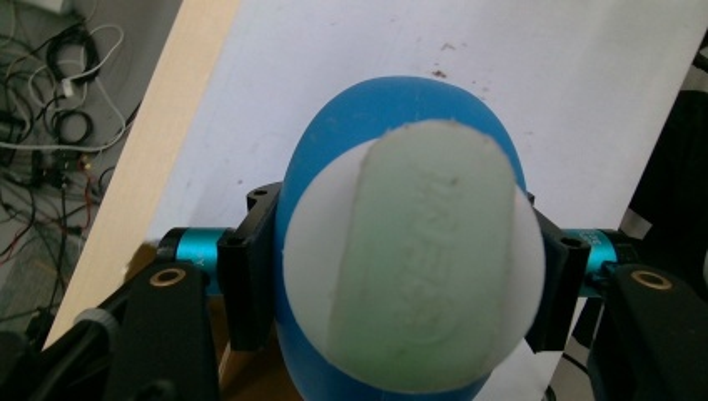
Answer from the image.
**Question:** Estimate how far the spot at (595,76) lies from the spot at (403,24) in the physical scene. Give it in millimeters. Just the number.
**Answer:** 219

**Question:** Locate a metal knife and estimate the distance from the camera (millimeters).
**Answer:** metal knife not found

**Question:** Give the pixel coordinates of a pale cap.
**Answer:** (418,268)

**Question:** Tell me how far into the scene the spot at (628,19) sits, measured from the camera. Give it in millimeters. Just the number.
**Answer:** 388

